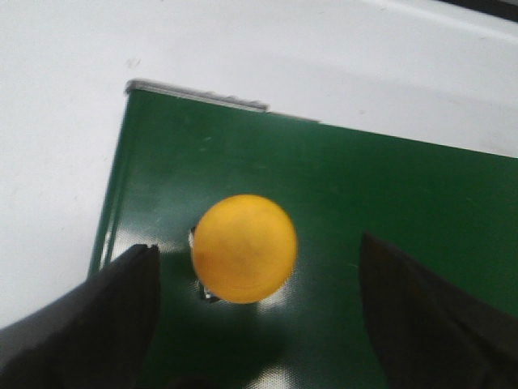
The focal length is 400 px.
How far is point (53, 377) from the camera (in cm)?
6.9
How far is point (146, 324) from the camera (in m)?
0.114
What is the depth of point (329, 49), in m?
0.323
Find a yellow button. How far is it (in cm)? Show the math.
Position in the image: (245, 237)
Edges: (193, 248), (296, 248)
Size in pixels = 296 - 193 = 103 px
True size ≈ 4.2 cm
Depth = focal length × true size / size in pixels = 400 × 4.2 / 103 = 16.3 cm
